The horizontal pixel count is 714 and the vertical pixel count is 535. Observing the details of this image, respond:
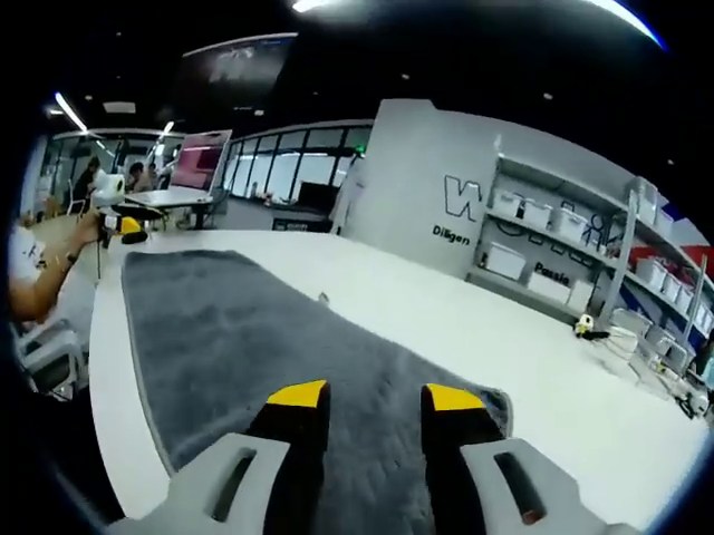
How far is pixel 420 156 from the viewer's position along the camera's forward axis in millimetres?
2652

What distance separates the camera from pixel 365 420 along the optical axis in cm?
19.6

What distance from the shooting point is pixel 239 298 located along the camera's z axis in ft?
1.158

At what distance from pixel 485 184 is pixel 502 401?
106.03 inches

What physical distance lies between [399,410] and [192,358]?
0.234 meters

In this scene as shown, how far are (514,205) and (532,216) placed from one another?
0.661 ft

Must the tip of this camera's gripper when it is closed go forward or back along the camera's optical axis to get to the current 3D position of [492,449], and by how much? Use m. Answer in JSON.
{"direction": "back", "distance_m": 0.070}

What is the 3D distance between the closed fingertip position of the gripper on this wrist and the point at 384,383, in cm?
14.7

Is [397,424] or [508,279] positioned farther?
[508,279]

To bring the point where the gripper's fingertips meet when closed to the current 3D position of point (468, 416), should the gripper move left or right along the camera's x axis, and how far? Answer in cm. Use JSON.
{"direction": "right", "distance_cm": 2.7}

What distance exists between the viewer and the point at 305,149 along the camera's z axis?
430.5cm

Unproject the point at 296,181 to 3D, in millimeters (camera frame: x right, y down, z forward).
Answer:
(-1575, -2023, 4516)

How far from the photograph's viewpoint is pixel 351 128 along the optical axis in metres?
3.700

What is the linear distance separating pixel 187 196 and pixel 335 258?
1.832 feet

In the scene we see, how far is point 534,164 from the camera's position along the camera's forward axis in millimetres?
1580

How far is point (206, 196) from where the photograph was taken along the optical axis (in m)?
0.602

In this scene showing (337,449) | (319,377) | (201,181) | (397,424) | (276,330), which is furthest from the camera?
(201,181)

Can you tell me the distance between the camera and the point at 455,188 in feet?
8.294

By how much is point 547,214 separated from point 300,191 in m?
4.078

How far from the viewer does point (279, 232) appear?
1018 millimetres

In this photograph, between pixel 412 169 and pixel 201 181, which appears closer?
pixel 201 181

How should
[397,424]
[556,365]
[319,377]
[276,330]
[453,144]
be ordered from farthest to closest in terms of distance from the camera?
[453,144], [556,365], [276,330], [319,377], [397,424]

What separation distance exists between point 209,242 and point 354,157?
257.9 centimetres

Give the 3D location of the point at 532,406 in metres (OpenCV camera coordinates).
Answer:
(0.243, 0.194, 0.256)

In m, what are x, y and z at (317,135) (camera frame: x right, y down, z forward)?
(-1.091, -2.880, 4.096)

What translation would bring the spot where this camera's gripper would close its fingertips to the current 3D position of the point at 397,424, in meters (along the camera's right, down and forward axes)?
(0.014, 0.088, 0.071)
